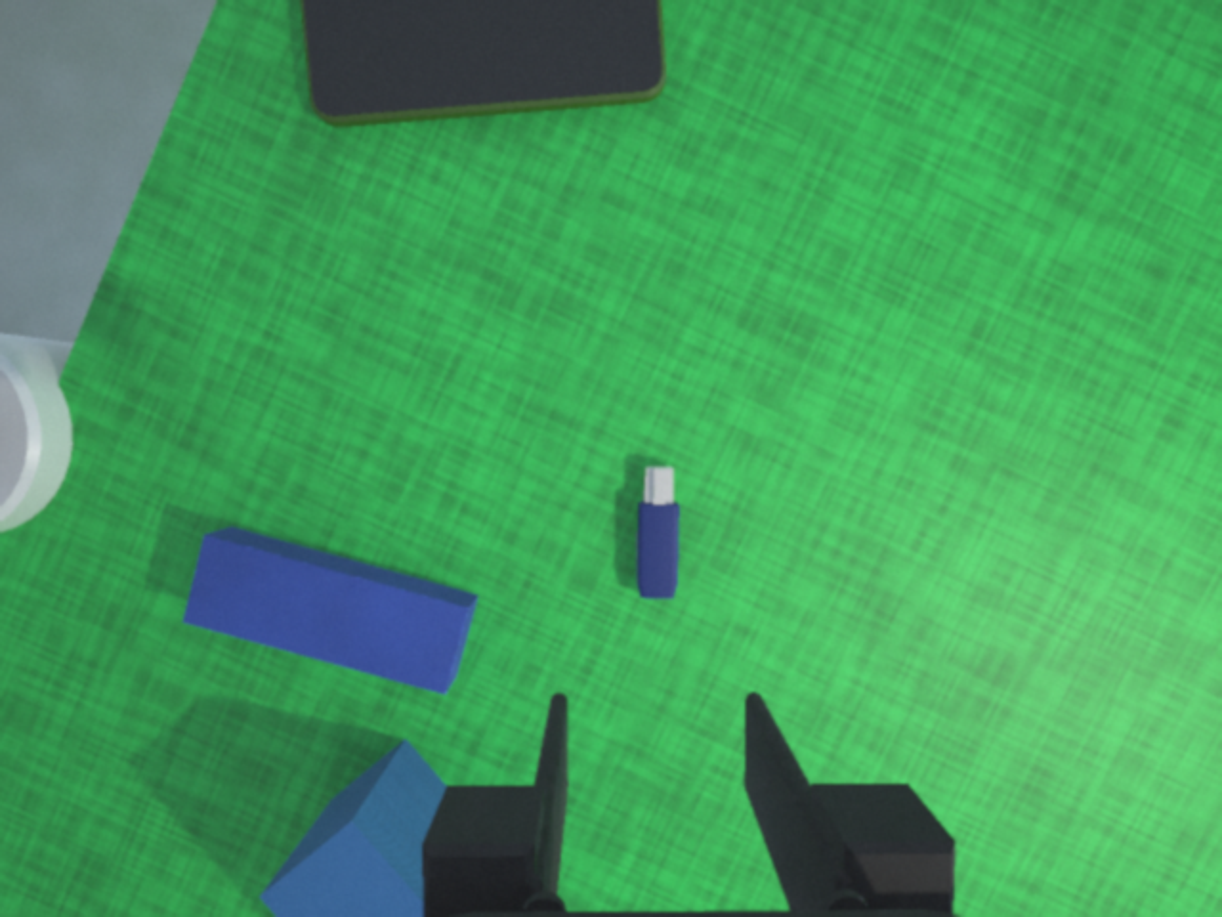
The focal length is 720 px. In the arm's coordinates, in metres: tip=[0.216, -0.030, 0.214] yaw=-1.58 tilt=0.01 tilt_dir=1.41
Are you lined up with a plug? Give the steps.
Plug: at (657, 535)
Going straight down, the gripper lands at: (634, 566)
Gap right in the picture ≈ 0.010 m
Gap up in the picture ≈ 0.016 m
Picture right, in the arm's axes = (cos(yaw), sin(yaw)) = (cos(-1.58), sin(-1.58)) = (-0.009, -1.000)
Picture up, in the arm's axes = (-sin(yaw), cos(yaw)) = (1.000, -0.009)
Move = gap right * picture right + gap up * picture up = 0.010 * (-0.009, -1.000) + 0.016 * (1.000, -0.009) = (0.016, -0.010) m
New position = tip + move = (0.216, -0.030) + (0.016, -0.010) = (0.232, -0.040) m
Length of the move = sqrt(0.016^2 + (-0.010)^2) = 0.019 m
Lined up (within 0.02 m)? 0.019 < 0.02, so yes
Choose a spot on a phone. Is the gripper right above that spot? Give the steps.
Phone: at (478, 58)
Going straight down, the gripper lands at: (634, 566)
Gap right in the picture ≈ -0.065 m
Gap up in the picture ≈ 0.212 m
Picture right, in the arm's axes = (cos(yaw), sin(yaw)) = (cos(-1.58), sin(-1.58)) = (-0.009, -1.000)
Picture up, in the arm's axes = (-sin(yaw), cos(yaw)) = (1.000, -0.009)
Move = gap right * picture right + gap up * picture up = -0.065 * (-0.009, -1.000) + 0.212 * (1.000, -0.009) = (0.213, 0.063) m
New position = tip + move = (0.216, -0.030) + (0.213, 0.063) = (0.429, 0.033) m
Length of the move = sqrt(0.213^2 + 0.063^2) = 0.222 m
Lined up (within 0.02 m)? 0.222 >= 0.02, so no
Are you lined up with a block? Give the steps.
Block: at (331, 608)
Going straight down, the gripper lands at: (634, 566)
Gap right in the picture ≈ -0.125 m
Gap up in the picture ≈ -0.013 m
Picture right, in the arm's axes = (cos(yaw), sin(yaw)) = (cos(-1.58), sin(-1.58)) = (-0.009, -1.000)
Picture up, in the arm's axes = (-sin(yaw), cos(yaw)) = (1.000, -0.009)
Move = gap right * picture right + gap up * picture up = -0.125 * (-0.009, -1.000) + (-0.013) * (1.000, -0.009) = (-0.012, 0.125) m
New position = tip + move = (0.216, -0.030) + (-0.012, 0.125) = (0.204, 0.095) m
Length of the move = sqrt((-0.012)^2 + 0.125^2) = 0.126 m
Lined up (within 0.02 m)? 0.126 >= 0.02, so no
